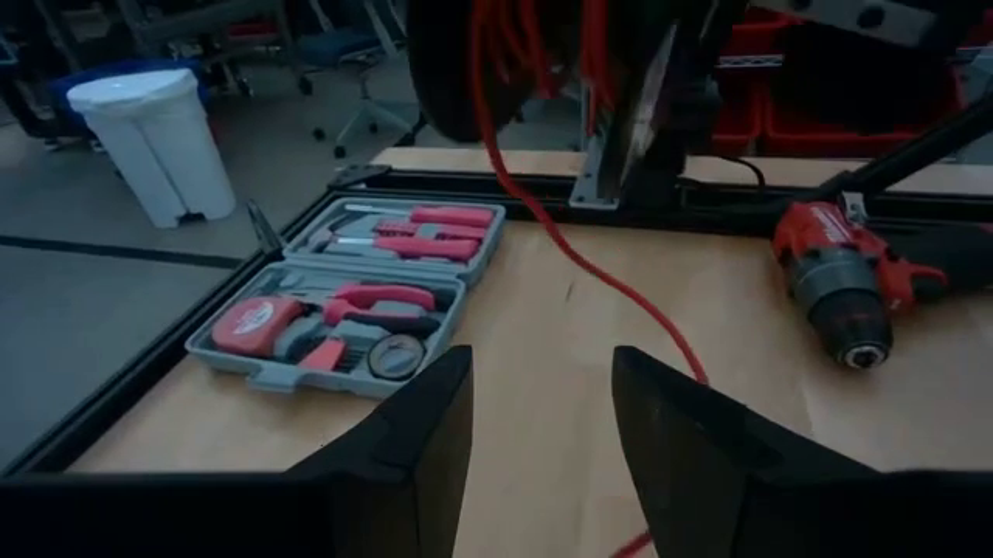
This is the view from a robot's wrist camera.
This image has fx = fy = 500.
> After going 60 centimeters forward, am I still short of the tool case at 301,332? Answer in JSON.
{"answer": false}
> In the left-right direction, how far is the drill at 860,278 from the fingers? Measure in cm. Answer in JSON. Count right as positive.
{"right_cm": 24.1}
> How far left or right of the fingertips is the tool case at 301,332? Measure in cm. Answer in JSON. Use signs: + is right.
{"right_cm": -17.0}
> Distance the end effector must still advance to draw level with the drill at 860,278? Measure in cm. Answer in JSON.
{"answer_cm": 23.2}
